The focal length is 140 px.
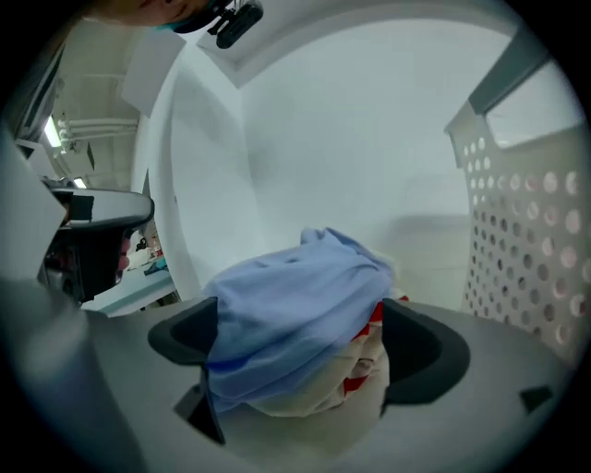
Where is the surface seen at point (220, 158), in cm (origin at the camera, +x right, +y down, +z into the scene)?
(-16.5, -16.9, 26.3)

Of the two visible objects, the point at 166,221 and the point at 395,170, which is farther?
the point at 166,221

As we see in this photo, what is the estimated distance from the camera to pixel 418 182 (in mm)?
173

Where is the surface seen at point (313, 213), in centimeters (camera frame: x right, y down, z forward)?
(3.7, -4.3, 28.1)

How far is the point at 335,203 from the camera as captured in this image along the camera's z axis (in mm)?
254

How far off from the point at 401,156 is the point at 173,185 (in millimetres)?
384

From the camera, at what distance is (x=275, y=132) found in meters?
0.27

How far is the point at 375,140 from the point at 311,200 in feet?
0.52

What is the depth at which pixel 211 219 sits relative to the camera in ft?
0.81

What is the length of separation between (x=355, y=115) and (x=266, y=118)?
20.4cm

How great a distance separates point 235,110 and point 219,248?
1.223ft

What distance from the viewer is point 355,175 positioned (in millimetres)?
223

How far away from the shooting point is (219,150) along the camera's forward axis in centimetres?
26.0

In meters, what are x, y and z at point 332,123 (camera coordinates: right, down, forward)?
(0.070, -0.207, 0.213)

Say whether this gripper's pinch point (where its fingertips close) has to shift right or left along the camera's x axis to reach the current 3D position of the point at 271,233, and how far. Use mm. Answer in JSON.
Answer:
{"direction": "left", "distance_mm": 52}

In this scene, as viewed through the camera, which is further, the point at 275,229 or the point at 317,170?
the point at 275,229

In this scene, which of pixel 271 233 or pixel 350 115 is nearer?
pixel 350 115

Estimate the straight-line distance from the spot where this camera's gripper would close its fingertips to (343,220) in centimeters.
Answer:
19.5

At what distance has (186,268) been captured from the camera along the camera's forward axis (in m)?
0.23

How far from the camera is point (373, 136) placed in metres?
0.19

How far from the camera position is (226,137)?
274mm

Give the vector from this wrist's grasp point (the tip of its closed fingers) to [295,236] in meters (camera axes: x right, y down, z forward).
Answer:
(0.009, -0.051, 0.209)

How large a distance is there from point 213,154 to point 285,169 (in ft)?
0.53

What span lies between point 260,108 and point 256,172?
167 millimetres
